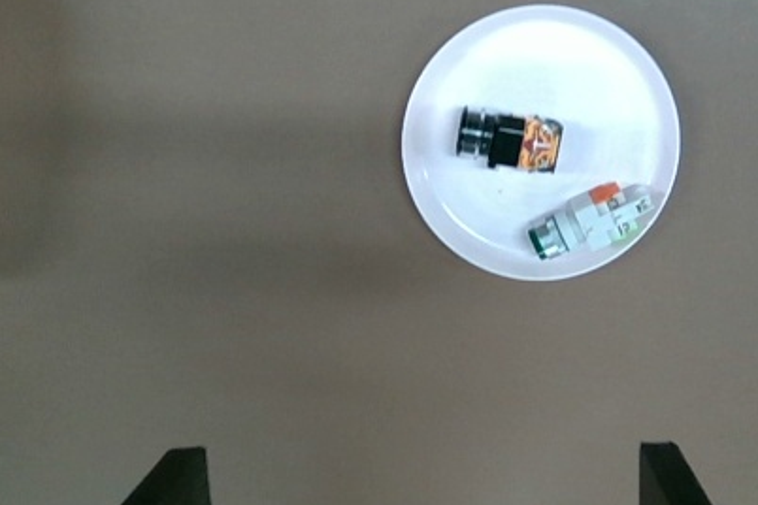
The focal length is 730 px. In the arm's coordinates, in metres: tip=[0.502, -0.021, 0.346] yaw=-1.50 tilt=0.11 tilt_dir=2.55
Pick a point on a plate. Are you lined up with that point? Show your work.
Plate: pixel (557, 63)
Going straight down, the gripper lands at: (485, 178)
Error right in the image ≈ 0.050 m
Error up in the image ≈ 0.078 m
Image right, in the arm's axes = (cos(yaw), sin(yaw)) = (cos(-1.50), sin(-1.50)) = (0.071, -0.997)
Image up, in the arm's axes = (-sin(yaw), cos(yaw)) = (0.997, 0.071)
Move = error right · image right + error up · image up = 0.050 · (0.071, -0.997) + 0.078 · (0.997, 0.071) = (0.081, -0.044) m
Target = tip + move = (0.502, -0.021) + (0.081, -0.044) = (0.583, -0.065) m
Length of the move = √(0.081² + (-0.044)²) = 0.092 m
Lined up (within 0.02 m)? 0.092 ≥ 0.02, so no
